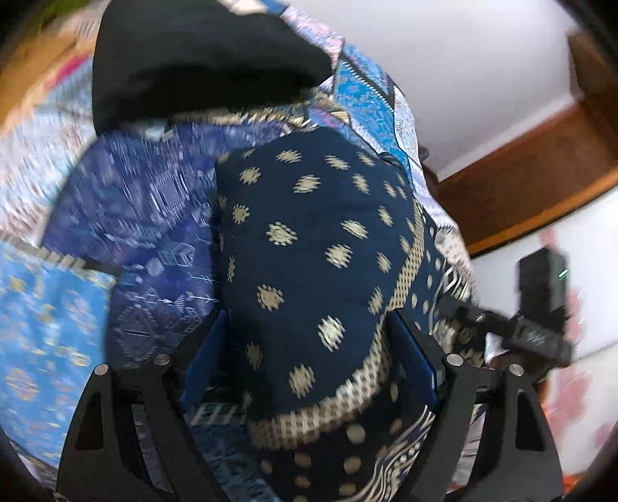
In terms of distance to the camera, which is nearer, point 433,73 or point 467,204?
point 433,73

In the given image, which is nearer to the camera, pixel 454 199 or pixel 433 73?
pixel 433 73

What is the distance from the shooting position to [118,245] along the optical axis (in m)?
0.130

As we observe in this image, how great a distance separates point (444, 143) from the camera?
1.625 metres

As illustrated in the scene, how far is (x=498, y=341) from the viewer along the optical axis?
0.497 feet

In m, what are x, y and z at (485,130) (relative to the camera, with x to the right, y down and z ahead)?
(1.478, -1.003, 1.414)

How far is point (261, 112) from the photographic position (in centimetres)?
23.0

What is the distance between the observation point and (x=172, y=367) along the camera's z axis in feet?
0.208

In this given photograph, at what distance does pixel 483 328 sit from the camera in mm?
148

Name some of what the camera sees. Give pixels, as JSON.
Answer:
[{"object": "checkered cream band", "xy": [407, 278]}, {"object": "black cloth", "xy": [201, 58]}]

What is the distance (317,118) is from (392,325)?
0.247 meters

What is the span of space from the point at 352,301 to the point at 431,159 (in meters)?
2.210

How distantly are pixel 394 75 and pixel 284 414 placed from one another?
1.610 m

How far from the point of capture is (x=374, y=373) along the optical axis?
89mm

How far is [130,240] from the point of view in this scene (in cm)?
13.5

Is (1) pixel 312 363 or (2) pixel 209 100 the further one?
(2) pixel 209 100

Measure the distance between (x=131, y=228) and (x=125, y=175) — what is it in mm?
56

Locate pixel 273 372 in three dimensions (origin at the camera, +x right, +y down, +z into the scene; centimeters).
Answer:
(-1.5, 5.0, 8.6)
